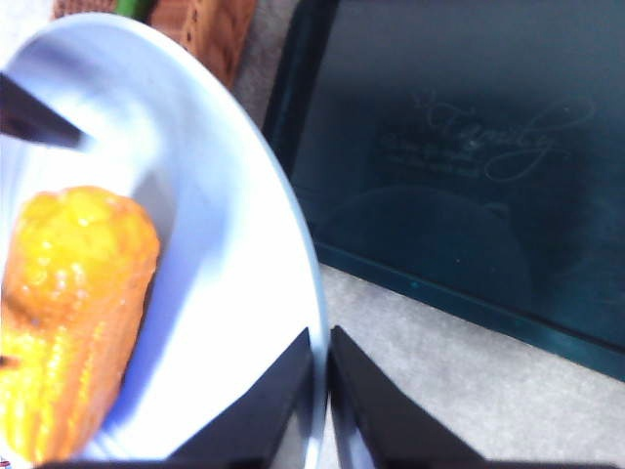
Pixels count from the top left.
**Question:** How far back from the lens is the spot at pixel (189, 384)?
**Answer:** 15.2 centimetres

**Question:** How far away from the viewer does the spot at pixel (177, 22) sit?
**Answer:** 34.6 centimetres

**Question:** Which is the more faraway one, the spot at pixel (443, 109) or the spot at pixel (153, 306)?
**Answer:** the spot at pixel (443, 109)

